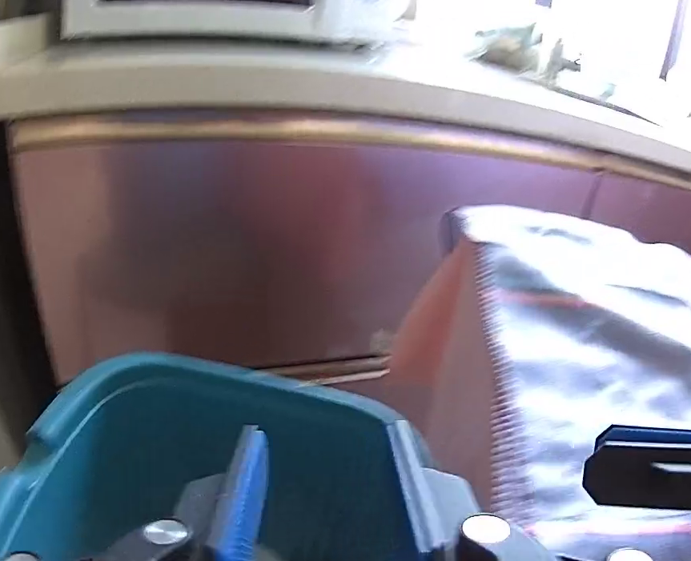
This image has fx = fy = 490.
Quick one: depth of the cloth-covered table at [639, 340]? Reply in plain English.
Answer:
9.4 in from the camera.
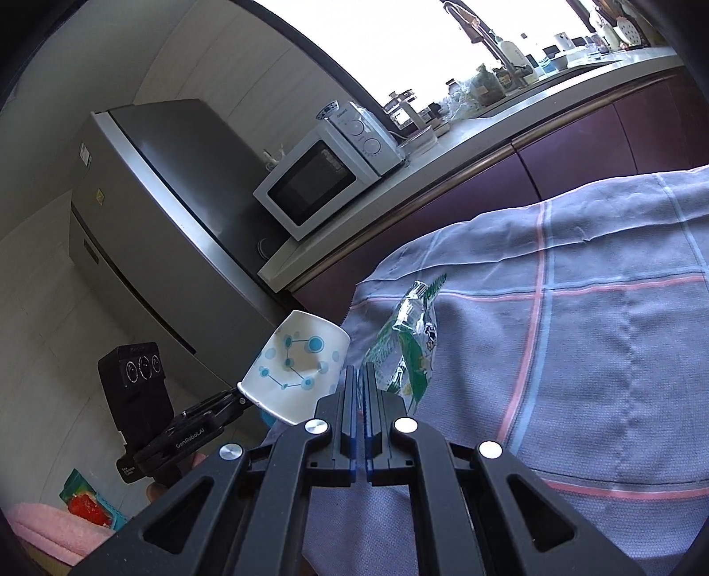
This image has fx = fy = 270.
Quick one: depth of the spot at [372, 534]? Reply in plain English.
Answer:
5.5 in from the camera.
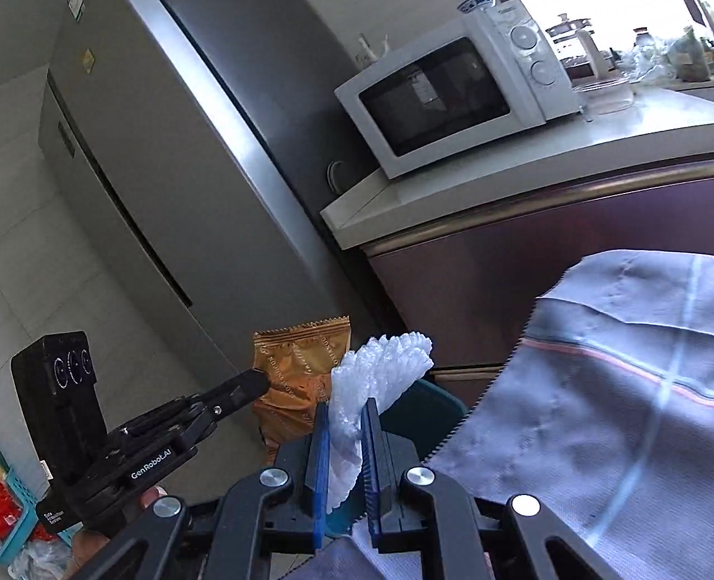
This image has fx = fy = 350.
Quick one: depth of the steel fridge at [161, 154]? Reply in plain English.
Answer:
23.1 in from the camera.
